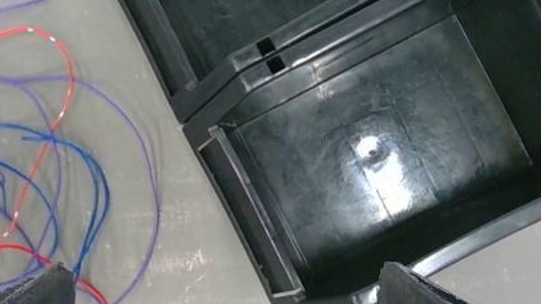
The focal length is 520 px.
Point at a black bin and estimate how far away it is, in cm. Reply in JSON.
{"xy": [443, 120], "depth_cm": 30.1}
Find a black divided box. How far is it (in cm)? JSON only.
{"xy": [390, 93], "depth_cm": 30.4}
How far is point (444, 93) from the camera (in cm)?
30.1
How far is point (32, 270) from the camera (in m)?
0.326
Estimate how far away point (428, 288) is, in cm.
12.1
